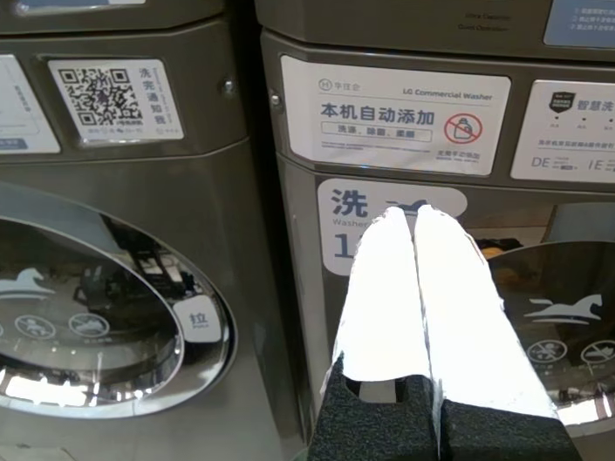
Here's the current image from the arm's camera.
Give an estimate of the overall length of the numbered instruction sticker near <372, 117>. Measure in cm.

19.0 cm

